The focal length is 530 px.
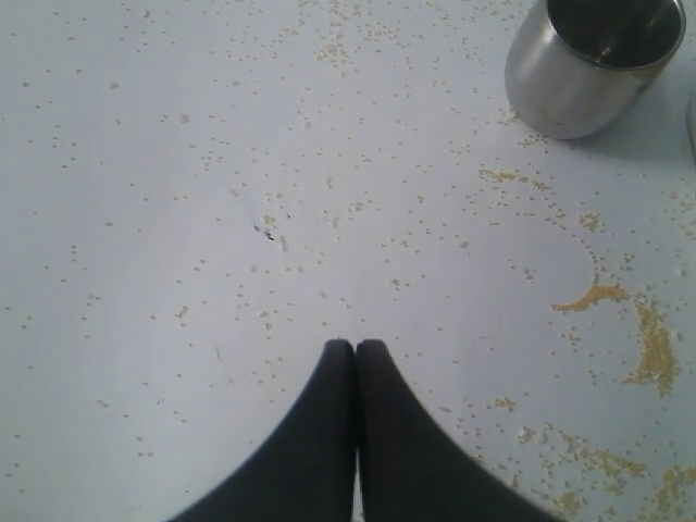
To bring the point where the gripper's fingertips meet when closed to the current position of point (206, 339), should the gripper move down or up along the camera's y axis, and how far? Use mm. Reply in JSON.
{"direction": "down", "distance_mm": 21}

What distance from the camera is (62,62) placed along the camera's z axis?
0.328 metres

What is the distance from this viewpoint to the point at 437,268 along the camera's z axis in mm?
290

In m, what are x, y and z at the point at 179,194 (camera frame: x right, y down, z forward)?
(-0.094, -0.024, 0.301)

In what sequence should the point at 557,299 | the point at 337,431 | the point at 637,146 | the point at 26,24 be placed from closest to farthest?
the point at 337,431 < the point at 557,299 < the point at 637,146 < the point at 26,24

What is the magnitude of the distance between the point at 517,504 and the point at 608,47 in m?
0.276

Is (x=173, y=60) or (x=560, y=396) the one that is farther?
(x=173, y=60)

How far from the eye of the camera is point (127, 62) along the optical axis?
1.079ft

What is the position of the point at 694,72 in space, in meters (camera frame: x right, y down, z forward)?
(0.212, -0.101, 0.330)

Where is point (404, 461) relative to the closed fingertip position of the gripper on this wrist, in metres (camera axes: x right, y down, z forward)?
(0.006, -0.002, -0.048)

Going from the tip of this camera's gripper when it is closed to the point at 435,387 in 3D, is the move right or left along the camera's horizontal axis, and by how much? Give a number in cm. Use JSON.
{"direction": "right", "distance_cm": 4.3}

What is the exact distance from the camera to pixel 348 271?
0.947ft

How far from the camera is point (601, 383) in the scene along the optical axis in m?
0.272

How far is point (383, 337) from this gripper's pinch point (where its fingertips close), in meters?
0.160

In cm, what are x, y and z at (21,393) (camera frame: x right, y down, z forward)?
(-16.1, 7.7, 26.7)

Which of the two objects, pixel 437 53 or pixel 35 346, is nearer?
pixel 35 346

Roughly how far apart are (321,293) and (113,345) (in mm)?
109

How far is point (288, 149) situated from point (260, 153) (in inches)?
0.65

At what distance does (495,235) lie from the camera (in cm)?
29.6

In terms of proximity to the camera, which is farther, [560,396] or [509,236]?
[509,236]

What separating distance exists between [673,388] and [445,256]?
0.427ft

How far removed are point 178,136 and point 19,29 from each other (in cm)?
12.9

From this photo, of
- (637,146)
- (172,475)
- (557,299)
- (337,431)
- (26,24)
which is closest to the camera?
(337,431)

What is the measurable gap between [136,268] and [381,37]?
0.202 meters

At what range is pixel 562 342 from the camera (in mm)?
278

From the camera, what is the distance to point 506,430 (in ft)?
0.867

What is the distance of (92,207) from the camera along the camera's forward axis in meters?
0.298
